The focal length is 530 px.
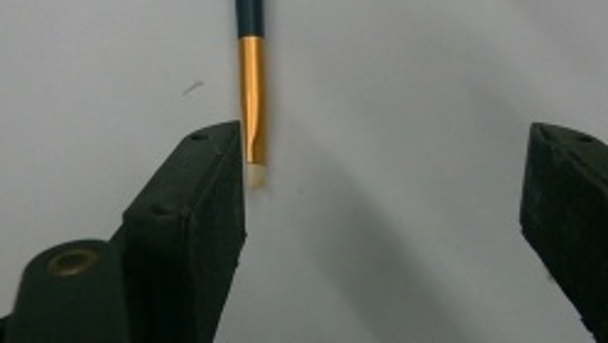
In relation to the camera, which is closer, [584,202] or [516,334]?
[584,202]

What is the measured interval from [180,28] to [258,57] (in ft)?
0.084

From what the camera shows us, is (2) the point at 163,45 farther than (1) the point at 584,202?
Yes

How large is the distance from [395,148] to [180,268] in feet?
0.299

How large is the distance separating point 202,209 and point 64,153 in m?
0.091

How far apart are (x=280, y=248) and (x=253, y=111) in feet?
0.125

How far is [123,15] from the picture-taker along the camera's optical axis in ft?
0.506

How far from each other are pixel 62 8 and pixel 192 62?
0.041 meters

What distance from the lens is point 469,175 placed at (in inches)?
5.82

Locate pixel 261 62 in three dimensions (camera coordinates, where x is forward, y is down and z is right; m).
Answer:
(0.149, -0.031, -0.012)

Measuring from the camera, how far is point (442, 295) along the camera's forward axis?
14.4 cm

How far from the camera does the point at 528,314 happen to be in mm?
143

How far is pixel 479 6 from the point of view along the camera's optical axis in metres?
0.154

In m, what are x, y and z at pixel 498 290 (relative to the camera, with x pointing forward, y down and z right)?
(0.144, 0.032, 0.053)

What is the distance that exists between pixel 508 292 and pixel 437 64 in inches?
2.62

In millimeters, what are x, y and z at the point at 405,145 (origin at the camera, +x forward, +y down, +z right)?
(149, -7, 29)

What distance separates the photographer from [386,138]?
14.9cm

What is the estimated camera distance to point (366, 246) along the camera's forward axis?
146mm

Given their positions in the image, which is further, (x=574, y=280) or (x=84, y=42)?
(x=84, y=42)

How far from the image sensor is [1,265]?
0.480ft

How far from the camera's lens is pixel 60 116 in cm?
15.1
